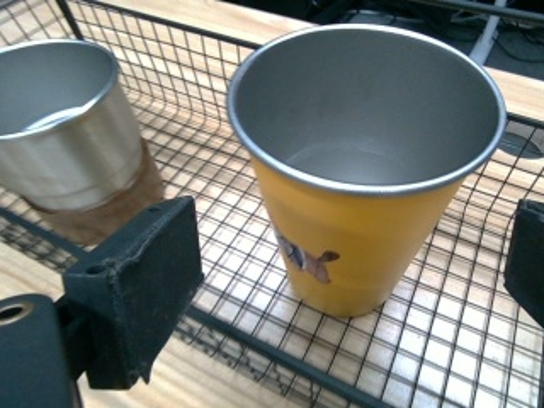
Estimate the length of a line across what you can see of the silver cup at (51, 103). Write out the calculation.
Actual size ≈ 9.0 cm
Endpoints: (51, 39), (51, 209)
Size in pixels = 209 - 39 = 170 px
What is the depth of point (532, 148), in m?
0.270
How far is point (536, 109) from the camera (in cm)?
29.8
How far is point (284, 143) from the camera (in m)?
0.162
